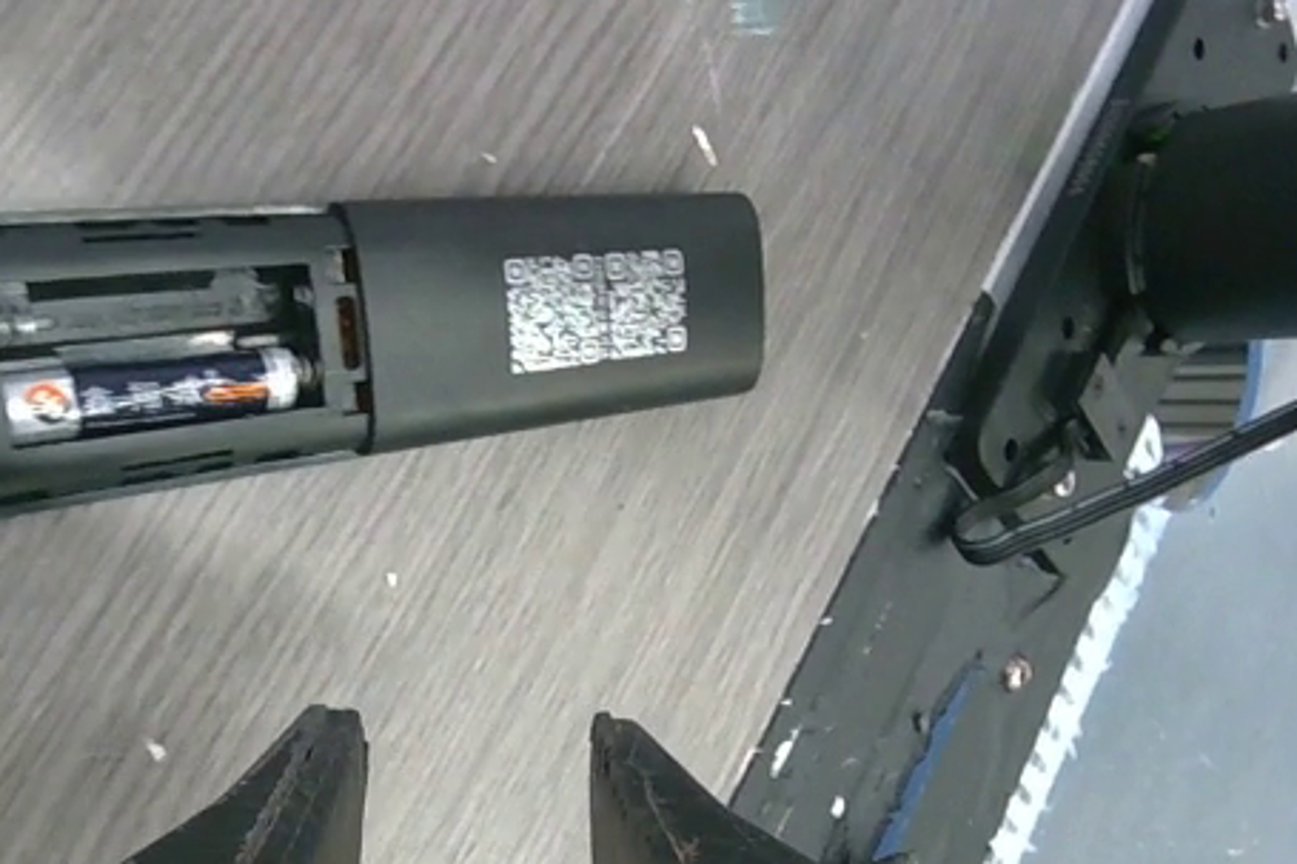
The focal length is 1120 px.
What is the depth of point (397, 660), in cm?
20.1
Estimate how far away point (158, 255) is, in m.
0.156
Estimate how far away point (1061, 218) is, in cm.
29.9
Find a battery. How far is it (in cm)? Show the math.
Location: (101, 397)
Endpoints: (4, 410), (312, 372)
Span in the image = √((312 - 4)² + (410 - 372)²) = 310 px
Real span ≈ 4.4 cm
Distance = focal length · real span / span in the image = 1120 · 4.4 / 310 = 15.9 cm
